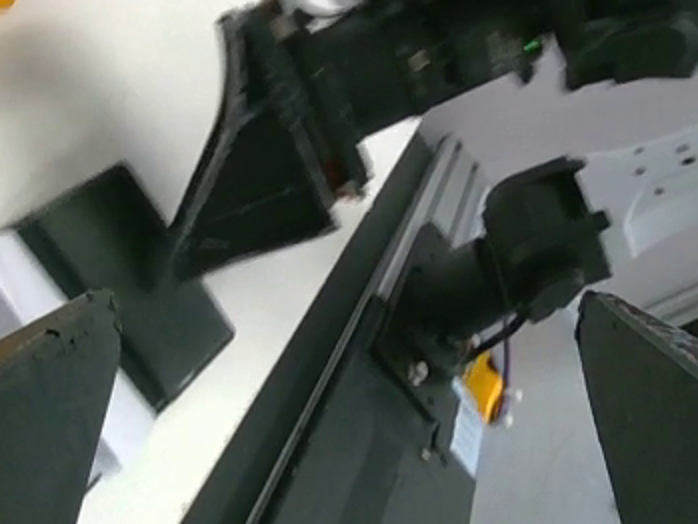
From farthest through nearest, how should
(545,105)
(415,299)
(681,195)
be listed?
(545,105) > (415,299) > (681,195)

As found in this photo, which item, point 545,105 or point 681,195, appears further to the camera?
point 545,105

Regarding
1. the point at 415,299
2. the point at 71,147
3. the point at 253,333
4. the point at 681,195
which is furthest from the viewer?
the point at 415,299

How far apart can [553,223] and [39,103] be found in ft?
1.025

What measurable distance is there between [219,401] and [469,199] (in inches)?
17.89

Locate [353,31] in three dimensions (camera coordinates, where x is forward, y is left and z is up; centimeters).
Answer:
(32.6, -0.2, 9.7)

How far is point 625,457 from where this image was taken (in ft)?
0.407

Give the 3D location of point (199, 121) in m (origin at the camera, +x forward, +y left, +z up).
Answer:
(0.481, 0.093, 0.087)

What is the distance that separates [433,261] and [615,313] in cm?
48.4

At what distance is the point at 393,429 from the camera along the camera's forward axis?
0.484 m

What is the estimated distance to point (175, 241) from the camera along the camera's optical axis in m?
0.362

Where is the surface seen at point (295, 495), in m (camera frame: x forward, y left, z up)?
(0.396, 0.027, -0.115)

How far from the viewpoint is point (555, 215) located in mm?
504

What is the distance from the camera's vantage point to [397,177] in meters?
0.692

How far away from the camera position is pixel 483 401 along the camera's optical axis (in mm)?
590

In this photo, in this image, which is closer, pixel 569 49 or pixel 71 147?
pixel 569 49

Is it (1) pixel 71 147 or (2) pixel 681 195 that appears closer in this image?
(1) pixel 71 147

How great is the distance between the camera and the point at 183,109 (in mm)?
475

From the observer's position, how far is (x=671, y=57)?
0.338 metres

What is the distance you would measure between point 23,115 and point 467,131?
0.555 m

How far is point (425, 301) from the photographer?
0.558 metres

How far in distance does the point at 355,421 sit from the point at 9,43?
0.905ft

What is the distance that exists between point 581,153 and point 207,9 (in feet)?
1.453
